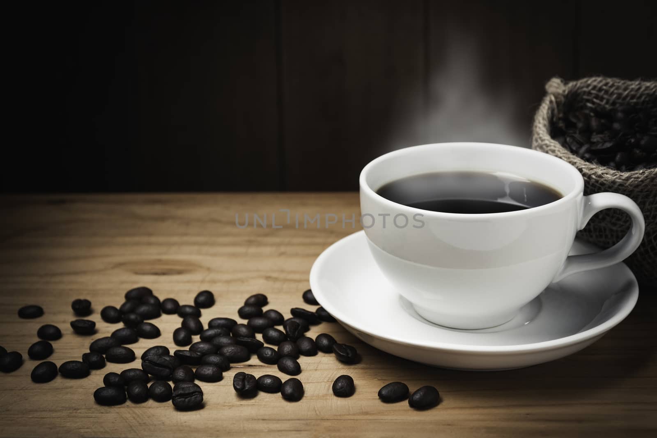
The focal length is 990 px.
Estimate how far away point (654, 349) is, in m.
0.444
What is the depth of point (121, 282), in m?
0.533
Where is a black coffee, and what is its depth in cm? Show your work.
Location: (468, 192)
Opposite edges: (376, 191), (560, 195)
Span in the image = √((560 − 376)² + (195 − 191)²) = 184 px
Real span ≈ 8.7 cm
Distance from the camera = focal length × real span / span in the image = 990 × 8.7 / 184 = 46.8 cm
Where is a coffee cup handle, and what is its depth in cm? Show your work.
Location: (614, 250)
Opposite edges: (557, 281), (631, 200)
Span in the image = √((631 − 557)² + (281 − 200)²) = 110 px
Real span ≈ 4.9 cm
Distance from the camera = focal length × real span / span in the image = 990 × 4.9 / 110 = 44.1 cm
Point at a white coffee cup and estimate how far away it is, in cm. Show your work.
Location: (482, 243)
Opposite edges: (368, 237), (642, 233)
Span in the image = √((642 − 368)² + (237 − 233)²) = 274 px
Real span ≈ 11.7 cm
Distance from the camera = focal length × real span / span in the image = 990 × 11.7 / 274 = 42.3 cm
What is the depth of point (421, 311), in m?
0.450
